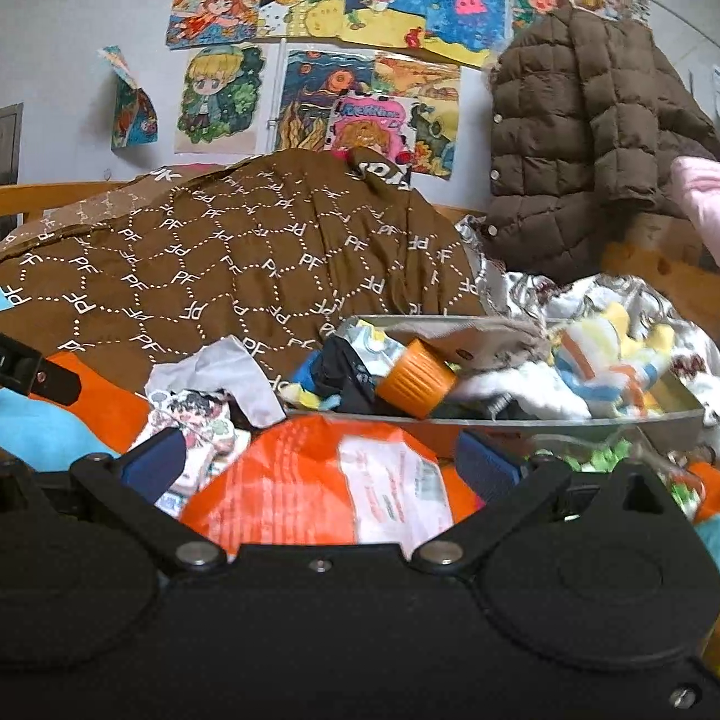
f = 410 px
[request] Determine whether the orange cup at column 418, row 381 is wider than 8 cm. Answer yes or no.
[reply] no
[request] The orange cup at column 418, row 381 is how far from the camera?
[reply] 35.2 cm
